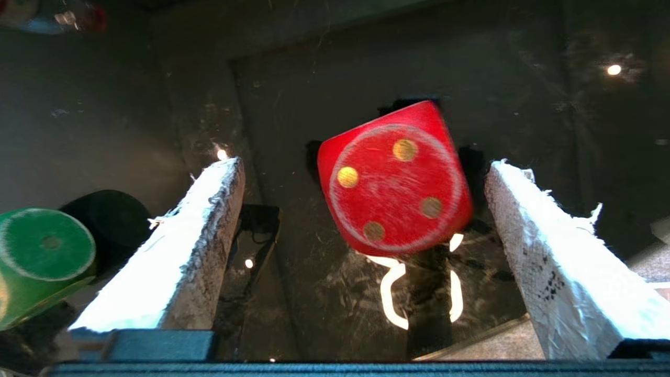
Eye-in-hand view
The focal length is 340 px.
<question>Depth to the spot at pixel (347, 124), please. Give it in cm.</question>
<answer>17.7 cm</answer>
<question>What's the range from the camera to the spot at pixel (69, 281)? Give it in cm.</question>
<answer>18.6 cm</answer>
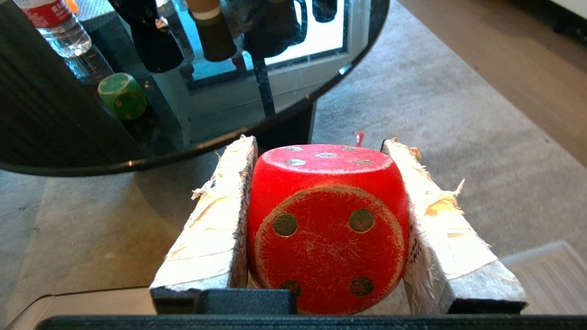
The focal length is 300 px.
<question>Depth to the spot at pixel (247, 116), please. Give it in cm.</question>
<answer>42.7 cm</answer>
<question>What's the range from the camera to the spot at pixel (487, 158)? Give it in cm.</question>
<answer>85.8 cm</answer>
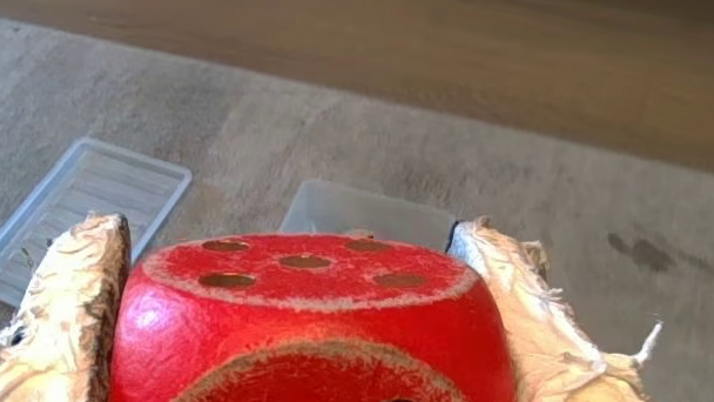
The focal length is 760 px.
<question>Depth to the spot at pixel (619, 67), please. Give it in cm.</question>
<answer>118.5 cm</answer>
<question>What's the range from the camera to the spot at pixel (677, 295)? Give it in cm.</question>
<answer>91.3 cm</answer>
